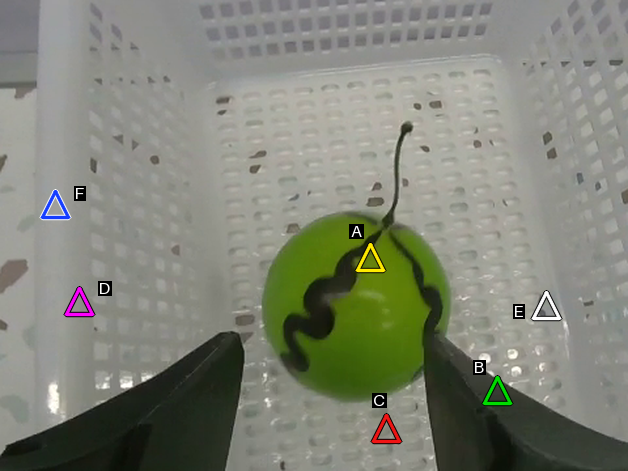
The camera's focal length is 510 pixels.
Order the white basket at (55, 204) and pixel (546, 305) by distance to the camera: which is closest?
white basket at (55, 204)

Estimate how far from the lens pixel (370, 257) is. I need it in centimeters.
18.8

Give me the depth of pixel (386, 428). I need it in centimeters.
25.6

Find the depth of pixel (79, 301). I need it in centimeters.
18.6

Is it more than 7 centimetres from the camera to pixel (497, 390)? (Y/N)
Y

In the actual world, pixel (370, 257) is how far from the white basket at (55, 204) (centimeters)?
11.6

